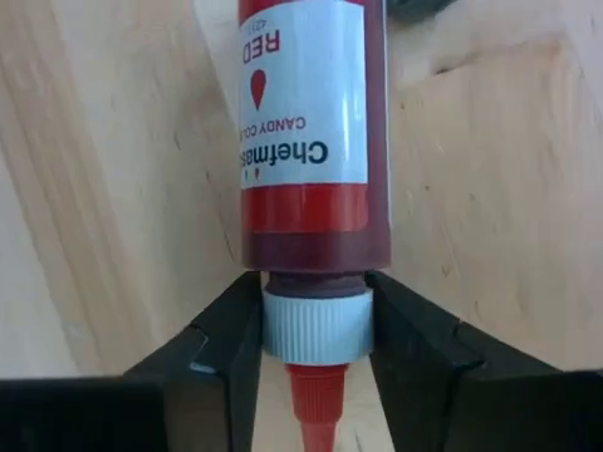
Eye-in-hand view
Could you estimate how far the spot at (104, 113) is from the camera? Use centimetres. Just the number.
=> 12.1
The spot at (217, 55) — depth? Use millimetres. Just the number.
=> 116
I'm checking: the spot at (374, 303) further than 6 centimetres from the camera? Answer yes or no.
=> Yes.
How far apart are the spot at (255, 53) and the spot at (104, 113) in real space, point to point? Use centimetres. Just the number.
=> 6.3
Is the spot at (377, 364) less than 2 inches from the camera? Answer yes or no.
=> No.
